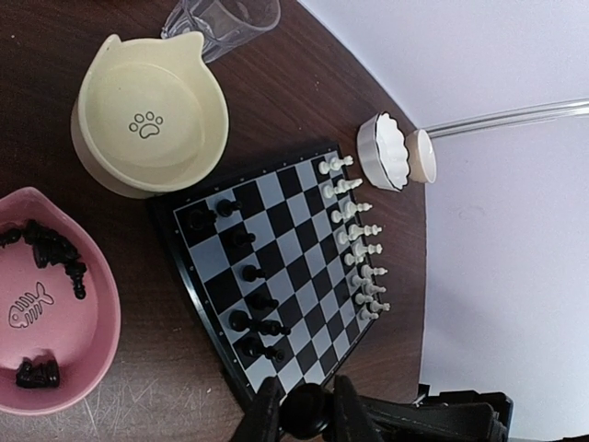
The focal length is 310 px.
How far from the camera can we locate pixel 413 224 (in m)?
0.673

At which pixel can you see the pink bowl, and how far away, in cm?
(73, 349), 16.1 cm

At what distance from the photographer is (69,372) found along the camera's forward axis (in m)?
0.152

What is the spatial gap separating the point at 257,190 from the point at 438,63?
533 mm

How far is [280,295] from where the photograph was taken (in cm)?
31.2

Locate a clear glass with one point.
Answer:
(226, 17)

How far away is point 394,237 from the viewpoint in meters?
0.578

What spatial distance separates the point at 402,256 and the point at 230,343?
442 millimetres

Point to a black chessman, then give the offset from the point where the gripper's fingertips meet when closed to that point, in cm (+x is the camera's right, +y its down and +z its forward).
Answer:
(306,408), offset (0.0, 0.0, -1.1)

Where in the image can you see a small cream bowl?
(423, 157)

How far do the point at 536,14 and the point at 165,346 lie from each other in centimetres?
75.3

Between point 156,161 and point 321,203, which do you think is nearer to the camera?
point 156,161

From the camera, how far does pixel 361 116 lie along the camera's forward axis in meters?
0.524

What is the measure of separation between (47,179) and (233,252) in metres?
0.169

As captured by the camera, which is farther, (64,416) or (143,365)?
(143,365)

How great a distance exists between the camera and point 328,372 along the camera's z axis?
36.5 cm

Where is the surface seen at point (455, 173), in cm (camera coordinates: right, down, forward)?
(42.2, -15.7, 78.4)

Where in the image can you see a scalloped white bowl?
[383,152]

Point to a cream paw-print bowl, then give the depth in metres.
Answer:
(183, 101), 0.246 metres

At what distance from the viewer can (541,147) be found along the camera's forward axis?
63.0 centimetres

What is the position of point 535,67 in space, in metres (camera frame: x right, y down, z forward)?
(0.527, -0.369, 0.502)

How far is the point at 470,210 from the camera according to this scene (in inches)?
28.98

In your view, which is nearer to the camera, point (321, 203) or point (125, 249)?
point (125, 249)
